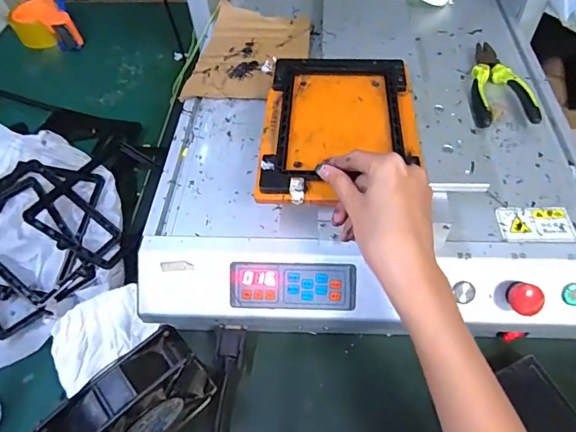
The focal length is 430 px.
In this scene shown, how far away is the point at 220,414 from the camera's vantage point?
422mm

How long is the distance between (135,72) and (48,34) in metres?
0.188

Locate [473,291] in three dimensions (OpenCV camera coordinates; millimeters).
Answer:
(173, 70, 390)

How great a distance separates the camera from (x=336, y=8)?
1.933ft

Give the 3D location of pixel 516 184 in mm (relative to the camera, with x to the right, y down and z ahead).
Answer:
(239, -33, 431)

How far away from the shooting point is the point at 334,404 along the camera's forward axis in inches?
17.38

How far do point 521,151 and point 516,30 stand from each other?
0.257 metres

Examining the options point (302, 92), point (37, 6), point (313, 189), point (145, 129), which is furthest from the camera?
point (37, 6)

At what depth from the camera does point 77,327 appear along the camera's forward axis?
0.462 metres

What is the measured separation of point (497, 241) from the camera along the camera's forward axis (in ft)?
1.294

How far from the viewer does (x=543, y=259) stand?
1.257ft

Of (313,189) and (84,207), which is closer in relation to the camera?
(313,189)

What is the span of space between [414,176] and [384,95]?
0.543ft

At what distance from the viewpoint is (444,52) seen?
565 mm

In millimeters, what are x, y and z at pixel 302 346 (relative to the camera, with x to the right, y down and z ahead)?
(17, 143, 473)

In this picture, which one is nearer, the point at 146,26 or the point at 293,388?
the point at 293,388

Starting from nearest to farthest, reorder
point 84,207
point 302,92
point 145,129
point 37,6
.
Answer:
1. point 302,92
2. point 84,207
3. point 145,129
4. point 37,6

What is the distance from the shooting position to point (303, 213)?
0.425 meters

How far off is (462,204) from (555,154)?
0.455ft

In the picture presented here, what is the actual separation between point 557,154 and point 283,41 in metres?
0.375

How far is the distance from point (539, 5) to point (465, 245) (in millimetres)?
415

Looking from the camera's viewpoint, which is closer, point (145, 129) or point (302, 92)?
point (302, 92)

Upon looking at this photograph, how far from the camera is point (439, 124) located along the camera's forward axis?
429 mm
